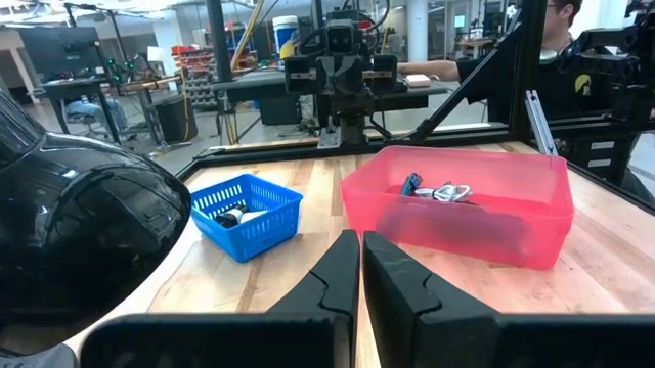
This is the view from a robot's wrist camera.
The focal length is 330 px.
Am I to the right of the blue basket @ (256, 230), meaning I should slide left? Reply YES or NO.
YES
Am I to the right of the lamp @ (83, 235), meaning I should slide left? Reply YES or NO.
YES
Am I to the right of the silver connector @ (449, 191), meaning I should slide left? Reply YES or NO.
NO
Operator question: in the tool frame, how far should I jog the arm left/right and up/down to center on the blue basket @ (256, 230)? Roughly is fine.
left by 11 centimetres, down by 15 centimetres
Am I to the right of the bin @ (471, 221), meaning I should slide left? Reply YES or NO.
NO
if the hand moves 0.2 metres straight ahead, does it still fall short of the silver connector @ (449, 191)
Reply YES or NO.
YES
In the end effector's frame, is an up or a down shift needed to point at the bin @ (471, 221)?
down
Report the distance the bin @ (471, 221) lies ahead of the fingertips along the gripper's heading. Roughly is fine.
25 centimetres
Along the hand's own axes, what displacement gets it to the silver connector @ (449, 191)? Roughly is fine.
right by 17 centimetres, down by 12 centimetres, forward by 37 centimetres
